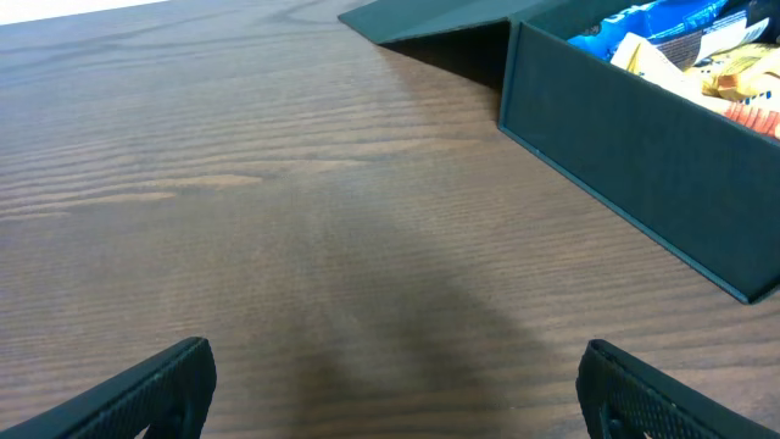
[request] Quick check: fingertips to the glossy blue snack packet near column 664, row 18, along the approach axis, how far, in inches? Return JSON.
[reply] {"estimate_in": 9.7}
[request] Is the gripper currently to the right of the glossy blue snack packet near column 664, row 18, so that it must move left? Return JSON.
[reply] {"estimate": false}
